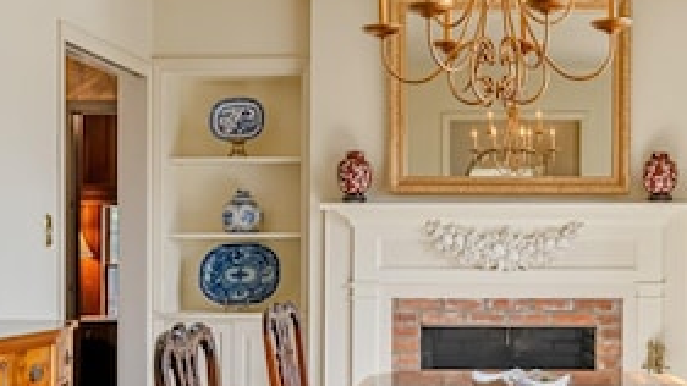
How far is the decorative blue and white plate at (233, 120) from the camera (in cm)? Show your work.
Edge pixels: (208, 120), (265, 120)
Actual size ≈ 30.3 cm
Size in pixels = 265 − 208 = 57 px
Focal length ≈ 1090 px
Depth = focal length × actual size ÷ size in pixels = 1090 × 30.3 ÷ 57 = 579.4 cm
